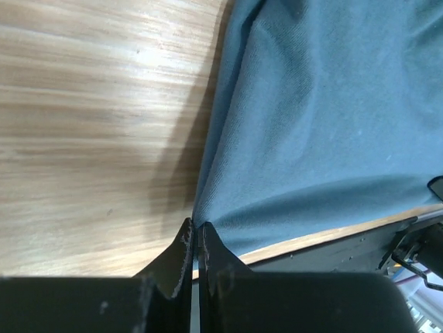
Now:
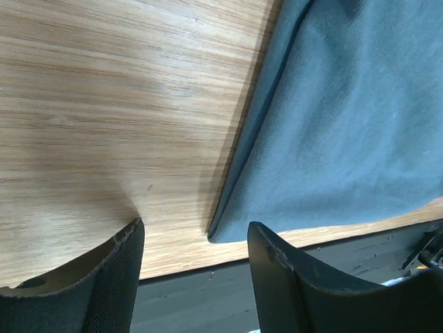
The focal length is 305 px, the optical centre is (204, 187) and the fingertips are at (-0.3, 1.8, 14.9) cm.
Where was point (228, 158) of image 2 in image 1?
[187, 178]
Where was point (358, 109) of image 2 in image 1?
[321, 121]
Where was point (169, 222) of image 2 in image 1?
[133, 244]
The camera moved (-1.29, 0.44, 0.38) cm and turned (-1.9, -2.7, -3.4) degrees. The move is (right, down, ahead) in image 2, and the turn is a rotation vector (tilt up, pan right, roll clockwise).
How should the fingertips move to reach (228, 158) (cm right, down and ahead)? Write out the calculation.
Match in image 1: (187, 178)
Lens distortion: small
Without the rotation = (187, 178) rotated by (1.9, 2.7, 3.4) degrees = (202, 167)
Parallax in x = 202 - 228 = -26 px
Pixels from centre = 202 - 204 = -2 px
Depth = (focal length * move right - pixels from centre * move ahead) / parallax = (305 * (-1.29) - (-2) * 0.38) / (-26) = (-393.45 - (-0.76)) / (-26) = -392.69 / (-26) = 15.1 cm
Right of the camera = (x - centre x) * depth / focal length = (228 - 204) * 15.1 / 305 = 1.2 cm
Down from the camera = (y - centre y) * depth / focal length = (158 - 187) * 15.1 / 305 = -1.4 cm
From the fingertips = (right, down, depth) - fingertips = (1.2, -1.4, 15.1) - (-0.3, 1.8, 14.9) = (1.5, -3.2, 0.2) cm
Between the fingers? no
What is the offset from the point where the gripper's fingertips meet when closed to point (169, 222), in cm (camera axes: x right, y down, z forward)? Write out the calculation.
Match in image 1: (133, 244)
Lens distortion: small
Without the rotation = (133, 244) rotated by (1.9, 2.7, 3.4) degrees = (145, 229)
Parallax in x = 145 - 169 = -24 px
Pixels from centre = 145 - 204 = -59 px
Depth = (focal length * move right - pixels from centre * move ahead) / parallax = (305 * (-1.29) - (-59) * 0.38) / (-24) = (-393.45 - (-22.42)) / (-24) = -371.03 / (-24) = 15.5 cm
Right of the camera = (x - centre x) * depth / focal length = (169 - 204) * 15.5 / 305 = -1.8 cm
Down from the camera = (y - centre y) * depth / focal length = (222 - 187) * 15.5 / 305 = 1.8 cm
From the fingertips = (right, down, depth) - fingertips = (-1.8, 1.8, 15.5) - (-0.3, 1.8, 14.9) = (-1.5, 0.0, 0.6) cm
Between the fingers? yes
